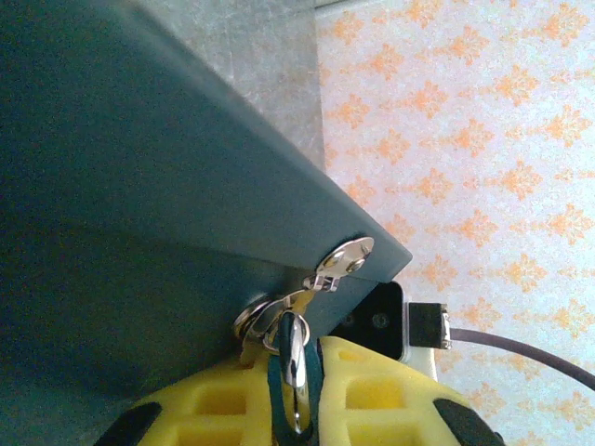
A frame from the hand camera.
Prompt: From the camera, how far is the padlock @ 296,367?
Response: 7.0 cm

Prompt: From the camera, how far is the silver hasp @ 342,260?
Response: 9.6 cm

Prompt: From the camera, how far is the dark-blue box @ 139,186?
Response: 4.9 cm

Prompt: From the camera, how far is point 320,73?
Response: 64.7 cm

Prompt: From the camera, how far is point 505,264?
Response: 56.9 cm

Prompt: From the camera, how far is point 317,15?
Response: 63.6 cm

